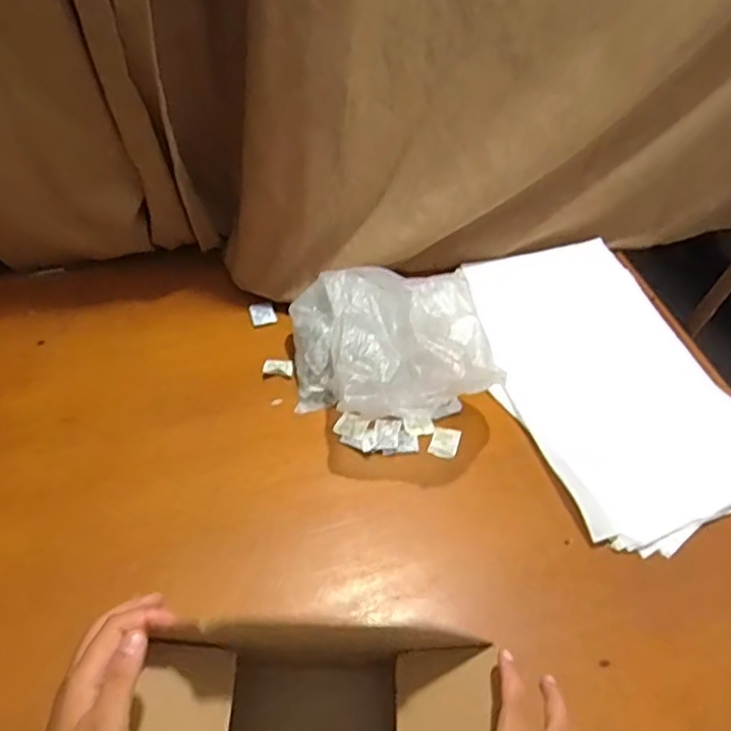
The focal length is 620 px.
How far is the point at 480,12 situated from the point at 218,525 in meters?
0.55

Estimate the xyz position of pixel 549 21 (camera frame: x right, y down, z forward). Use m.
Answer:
(0.180, -0.337, 0.612)

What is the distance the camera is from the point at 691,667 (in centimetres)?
56.0

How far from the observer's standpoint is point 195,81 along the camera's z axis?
2.033 feet

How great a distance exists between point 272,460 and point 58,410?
0.23 metres

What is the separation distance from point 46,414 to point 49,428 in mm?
18

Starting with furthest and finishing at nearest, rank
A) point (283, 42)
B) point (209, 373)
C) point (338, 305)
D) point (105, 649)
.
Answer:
point (209, 373) → point (338, 305) → point (283, 42) → point (105, 649)

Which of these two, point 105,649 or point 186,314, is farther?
point 186,314

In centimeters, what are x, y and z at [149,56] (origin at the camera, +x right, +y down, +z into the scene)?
(-18.6, -26.5, 53.5)

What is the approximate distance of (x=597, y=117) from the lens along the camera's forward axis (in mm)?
693

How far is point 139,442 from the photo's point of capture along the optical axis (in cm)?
64.8

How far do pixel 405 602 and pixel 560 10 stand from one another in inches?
22.96

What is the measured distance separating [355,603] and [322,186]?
408 mm

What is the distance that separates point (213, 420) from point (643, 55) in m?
0.60

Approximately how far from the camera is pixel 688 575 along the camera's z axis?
0.60 m

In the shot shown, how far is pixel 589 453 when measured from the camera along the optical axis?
0.67 metres

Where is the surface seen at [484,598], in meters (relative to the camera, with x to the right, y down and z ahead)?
(0.109, 0.214, 0.574)

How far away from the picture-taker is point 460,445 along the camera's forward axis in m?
0.67

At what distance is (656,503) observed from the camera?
0.64 meters

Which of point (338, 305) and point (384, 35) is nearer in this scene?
point (384, 35)

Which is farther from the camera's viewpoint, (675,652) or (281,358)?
(281,358)

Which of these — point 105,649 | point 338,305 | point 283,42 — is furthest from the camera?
point 338,305

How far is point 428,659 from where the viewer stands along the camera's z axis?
18.43 inches
